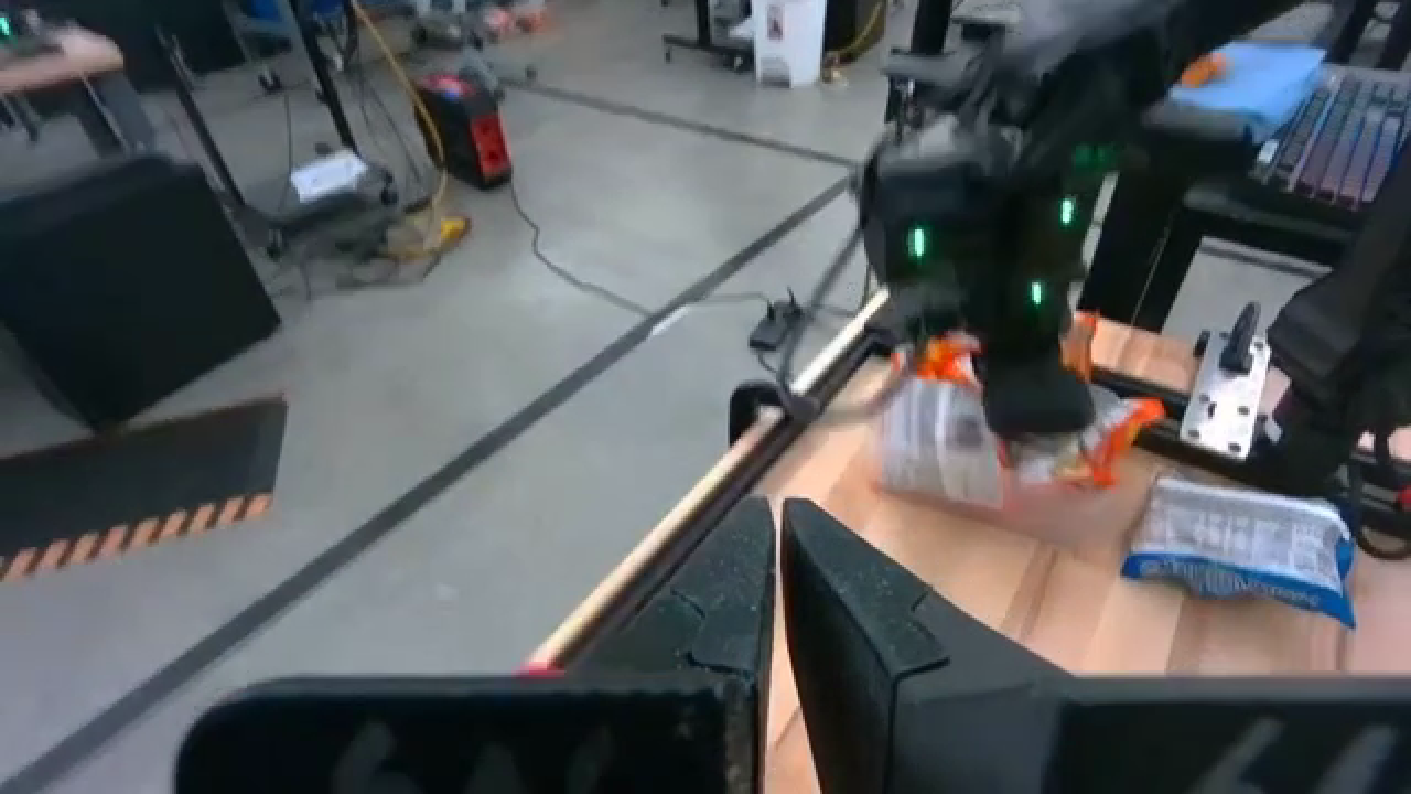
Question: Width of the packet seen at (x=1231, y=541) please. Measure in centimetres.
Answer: Around 7.6 cm across.

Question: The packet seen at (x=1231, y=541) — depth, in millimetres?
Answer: About 487 mm from the camera.

